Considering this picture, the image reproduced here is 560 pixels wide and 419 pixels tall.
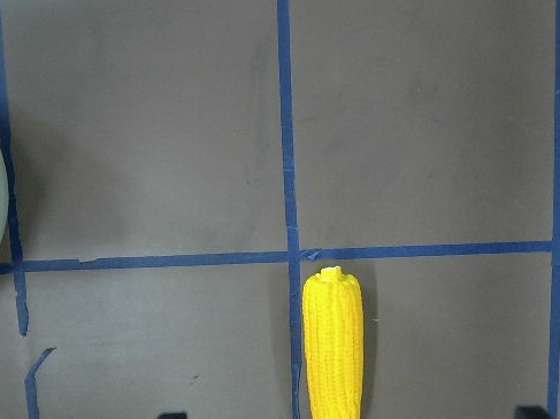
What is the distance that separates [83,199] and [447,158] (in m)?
0.320

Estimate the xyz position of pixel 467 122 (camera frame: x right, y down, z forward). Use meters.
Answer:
(0.162, -0.076, 0.457)

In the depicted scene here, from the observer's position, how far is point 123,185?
474mm

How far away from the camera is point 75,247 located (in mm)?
481

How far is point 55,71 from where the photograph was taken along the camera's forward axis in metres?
0.467

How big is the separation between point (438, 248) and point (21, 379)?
0.398m

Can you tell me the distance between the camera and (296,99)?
461mm

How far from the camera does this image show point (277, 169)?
46.8 cm

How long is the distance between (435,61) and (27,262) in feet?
1.302

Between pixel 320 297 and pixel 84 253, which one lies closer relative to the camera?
pixel 320 297

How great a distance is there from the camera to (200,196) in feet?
1.550

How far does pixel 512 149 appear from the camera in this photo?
45.8cm

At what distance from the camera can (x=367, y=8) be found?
1.482 feet

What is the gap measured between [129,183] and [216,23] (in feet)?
0.510

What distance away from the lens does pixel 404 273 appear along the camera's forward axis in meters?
0.472

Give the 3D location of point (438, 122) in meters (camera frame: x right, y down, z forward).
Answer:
(0.137, -0.076, 0.458)

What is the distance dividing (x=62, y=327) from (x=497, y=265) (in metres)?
0.395

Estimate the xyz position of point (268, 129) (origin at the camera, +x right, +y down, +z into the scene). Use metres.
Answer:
(-0.010, -0.069, 0.465)

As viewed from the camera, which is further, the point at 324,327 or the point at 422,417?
the point at 422,417

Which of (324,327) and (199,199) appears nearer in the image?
(324,327)

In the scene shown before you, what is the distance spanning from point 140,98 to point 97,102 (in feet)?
0.123
